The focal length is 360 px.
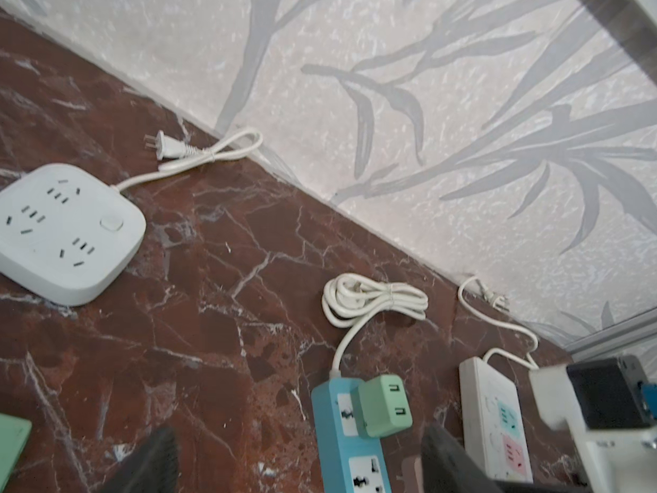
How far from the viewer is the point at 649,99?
46.6 cm

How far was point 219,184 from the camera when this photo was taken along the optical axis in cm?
43.5

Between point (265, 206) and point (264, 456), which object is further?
point (265, 206)

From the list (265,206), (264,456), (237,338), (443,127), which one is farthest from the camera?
(443,127)

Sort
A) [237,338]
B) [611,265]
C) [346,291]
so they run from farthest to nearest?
[611,265]
[346,291]
[237,338]

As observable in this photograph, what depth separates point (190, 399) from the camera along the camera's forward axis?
11.26 inches

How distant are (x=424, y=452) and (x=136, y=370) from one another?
256mm

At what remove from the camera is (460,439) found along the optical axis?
0.448 metres

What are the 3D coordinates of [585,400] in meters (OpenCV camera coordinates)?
(0.131, 0.075, 0.198)

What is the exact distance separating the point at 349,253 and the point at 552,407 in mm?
331

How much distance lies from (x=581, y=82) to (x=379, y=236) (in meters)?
0.324

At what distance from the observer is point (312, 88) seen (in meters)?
0.472

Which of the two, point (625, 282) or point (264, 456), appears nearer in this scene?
point (264, 456)

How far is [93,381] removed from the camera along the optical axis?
0.251 m

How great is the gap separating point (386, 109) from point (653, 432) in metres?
0.404

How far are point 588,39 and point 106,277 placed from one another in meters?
0.547

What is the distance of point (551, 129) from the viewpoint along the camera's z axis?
19.60 inches

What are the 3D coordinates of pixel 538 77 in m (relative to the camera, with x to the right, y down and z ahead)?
(0.252, -0.192, 0.455)

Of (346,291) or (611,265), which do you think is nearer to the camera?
(346,291)

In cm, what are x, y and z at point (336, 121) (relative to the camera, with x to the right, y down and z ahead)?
(0.9, -16.2, 50.1)

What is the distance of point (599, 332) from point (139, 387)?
0.849 metres

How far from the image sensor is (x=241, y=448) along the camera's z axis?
29.0cm

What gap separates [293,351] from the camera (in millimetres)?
370
